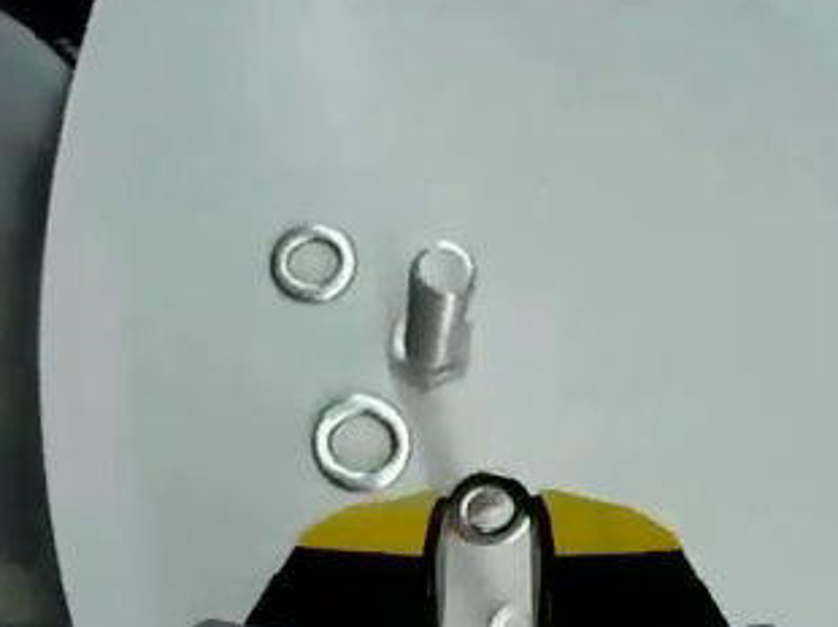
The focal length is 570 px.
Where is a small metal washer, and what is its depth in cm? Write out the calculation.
Position in the image: (355, 406)
Endpoints: (314, 441), (412, 441)
Size in pixels = 412 - 314 = 98 px
Actual size ~ 3.5 cm
Depth = focal length * actual size / size in pixels = 570 * 3.5 / 98 = 20.4 cm
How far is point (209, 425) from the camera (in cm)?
19.2
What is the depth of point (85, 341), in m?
0.200
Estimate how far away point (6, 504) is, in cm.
16.8
